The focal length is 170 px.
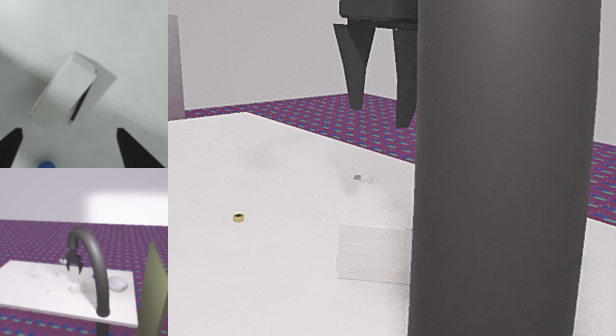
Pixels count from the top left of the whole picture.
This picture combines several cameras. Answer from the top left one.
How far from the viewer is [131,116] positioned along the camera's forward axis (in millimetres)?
349

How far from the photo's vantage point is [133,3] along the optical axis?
0.883ft

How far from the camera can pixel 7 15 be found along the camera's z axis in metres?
0.269

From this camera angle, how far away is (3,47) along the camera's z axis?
289 millimetres

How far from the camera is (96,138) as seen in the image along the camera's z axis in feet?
1.203

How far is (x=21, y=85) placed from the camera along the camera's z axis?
317 millimetres

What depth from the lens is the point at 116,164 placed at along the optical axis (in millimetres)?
395

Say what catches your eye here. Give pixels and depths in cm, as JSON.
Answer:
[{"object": "block", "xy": [63, 91], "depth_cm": 25.4}, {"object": "pencil", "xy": [78, 105], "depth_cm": 32.8}]
